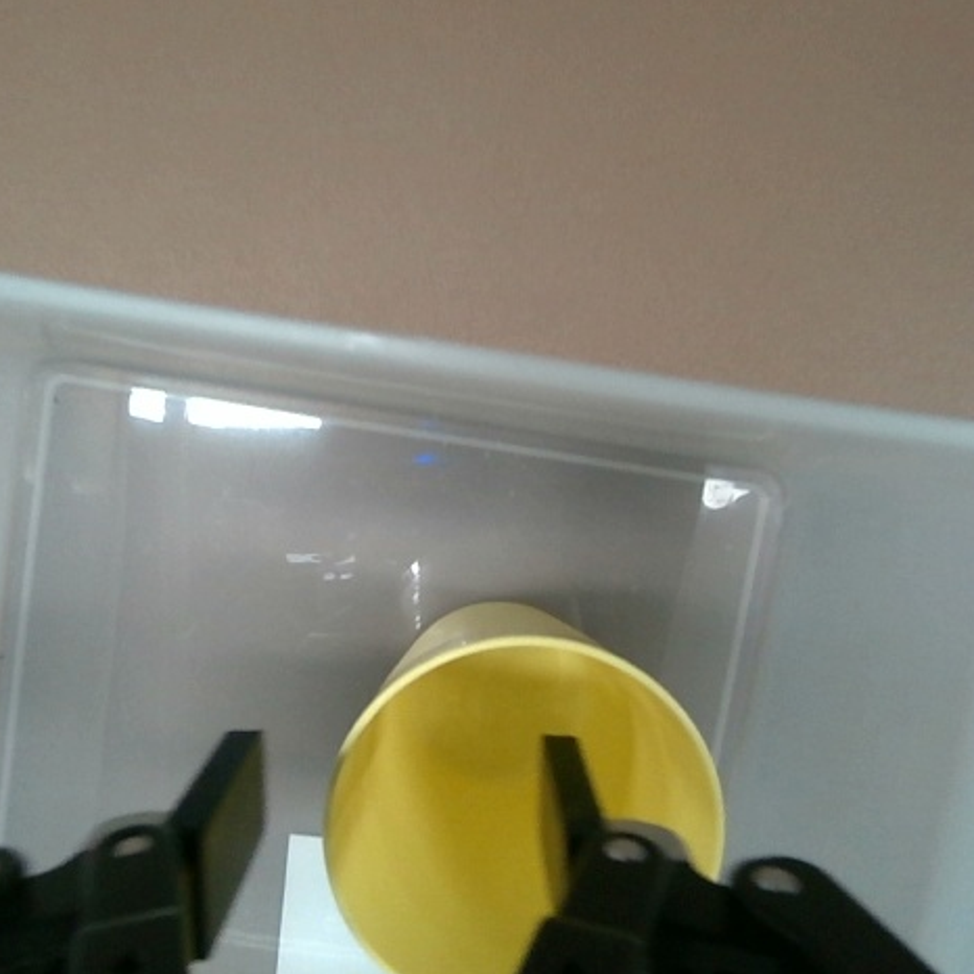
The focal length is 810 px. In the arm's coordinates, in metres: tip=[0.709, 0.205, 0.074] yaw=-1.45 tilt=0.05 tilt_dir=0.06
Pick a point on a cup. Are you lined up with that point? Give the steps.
Cup: pixel (490, 864)
Going straight down, the gripper lands at: (415, 709)
Gap right in the picture ≈ 0.019 m
Gap up in the picture ≈ -0.031 m
Picture right, in the arm's axes = (cos(yaw), sin(yaw)) = (cos(-1.45), sin(-1.45)) = (0.121, -0.993)
Picture up, in the arm's axes = (-sin(yaw), cos(yaw)) = (0.993, 0.121)
Move = gap right · picture right + gap up · picture up = 0.019 · (0.121, -0.993) + (-0.031) · (0.993, 0.121) = (-0.028, -0.023) m
Goal = tip + move = (0.709, 0.205) + (-0.028, -0.023) = (0.681, 0.182) m
Length of the move = √((-0.028)² + (-0.023)²) = 0.036 m
Lined up (within 0.02 m)? 0.036 ≥ 0.02, so no
